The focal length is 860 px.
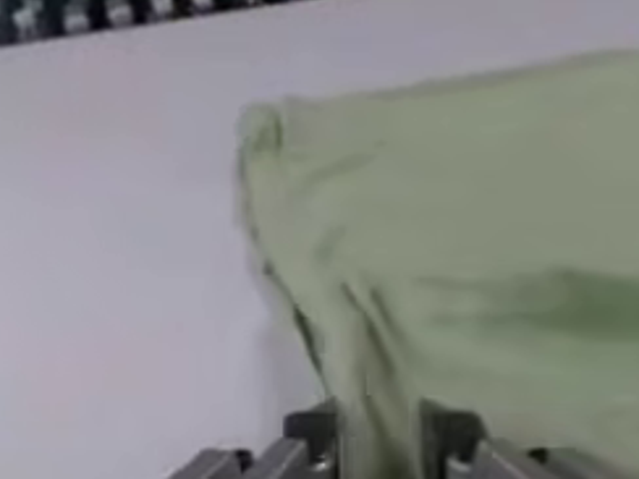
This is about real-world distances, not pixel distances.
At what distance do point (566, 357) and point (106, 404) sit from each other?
0.164m

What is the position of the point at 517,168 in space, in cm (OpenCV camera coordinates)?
(9.4, -3.4, 40.8)

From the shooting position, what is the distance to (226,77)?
556mm

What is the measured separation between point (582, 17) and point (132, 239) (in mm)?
353

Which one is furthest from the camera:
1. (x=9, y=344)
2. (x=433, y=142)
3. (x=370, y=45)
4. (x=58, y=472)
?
(x=370, y=45)

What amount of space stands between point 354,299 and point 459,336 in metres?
0.043

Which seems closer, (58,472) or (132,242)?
(58,472)

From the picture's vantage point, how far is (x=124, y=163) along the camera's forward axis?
0.469m

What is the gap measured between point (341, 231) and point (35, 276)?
0.455ft

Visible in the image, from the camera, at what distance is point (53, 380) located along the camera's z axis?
1.064 ft

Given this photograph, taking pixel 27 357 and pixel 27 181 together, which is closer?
pixel 27 357

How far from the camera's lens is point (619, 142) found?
421 millimetres

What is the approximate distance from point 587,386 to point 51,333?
0.682 feet

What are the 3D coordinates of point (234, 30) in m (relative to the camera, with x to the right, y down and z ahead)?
(-0.062, -0.154, 0.629)

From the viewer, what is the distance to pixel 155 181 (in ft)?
1.470

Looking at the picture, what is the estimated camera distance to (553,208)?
377mm

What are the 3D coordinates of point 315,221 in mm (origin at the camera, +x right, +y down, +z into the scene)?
(-2, -8, 381)

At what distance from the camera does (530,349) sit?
300 mm

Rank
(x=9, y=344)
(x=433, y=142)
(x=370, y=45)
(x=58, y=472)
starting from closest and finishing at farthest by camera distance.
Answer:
(x=58, y=472)
(x=9, y=344)
(x=433, y=142)
(x=370, y=45)

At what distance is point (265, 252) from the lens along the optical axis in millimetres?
372

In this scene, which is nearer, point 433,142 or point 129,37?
point 433,142

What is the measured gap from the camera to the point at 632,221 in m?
0.363
